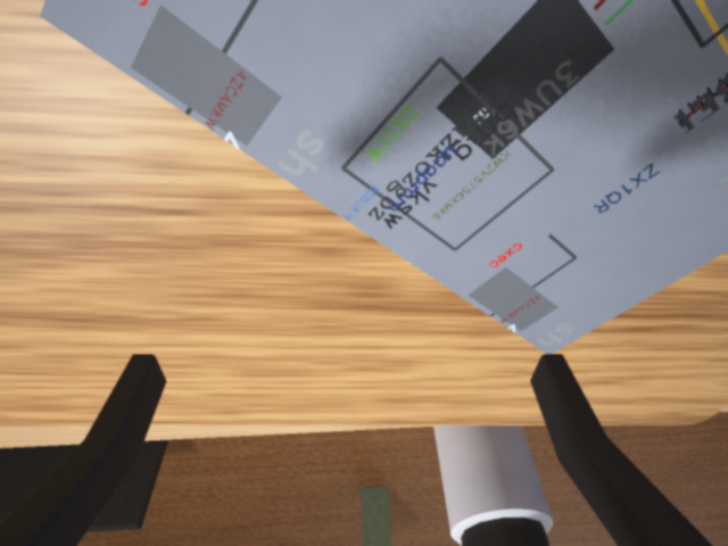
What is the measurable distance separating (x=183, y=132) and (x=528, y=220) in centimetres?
13.4

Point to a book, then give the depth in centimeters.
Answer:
(466,131), 14.7 centimeters

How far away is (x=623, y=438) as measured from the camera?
221.1cm

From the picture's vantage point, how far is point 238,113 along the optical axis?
141 mm

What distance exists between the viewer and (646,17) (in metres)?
0.127

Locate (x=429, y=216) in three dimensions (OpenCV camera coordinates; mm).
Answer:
(25, -21, 169)

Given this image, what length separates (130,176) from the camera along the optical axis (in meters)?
0.180

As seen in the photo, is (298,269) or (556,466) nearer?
(298,269)

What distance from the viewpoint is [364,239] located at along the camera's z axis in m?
0.204

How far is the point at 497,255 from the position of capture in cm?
18.3

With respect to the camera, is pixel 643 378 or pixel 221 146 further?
pixel 643 378

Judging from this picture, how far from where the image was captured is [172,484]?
2383 millimetres

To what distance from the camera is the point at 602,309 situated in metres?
0.206

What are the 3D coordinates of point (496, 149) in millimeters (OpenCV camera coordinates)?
(45, -42, 152)

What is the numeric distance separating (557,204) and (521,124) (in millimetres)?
37

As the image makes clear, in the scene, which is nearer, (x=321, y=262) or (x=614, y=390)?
(x=321, y=262)

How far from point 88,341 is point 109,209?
0.094 meters

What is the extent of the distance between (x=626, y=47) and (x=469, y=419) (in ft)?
0.797
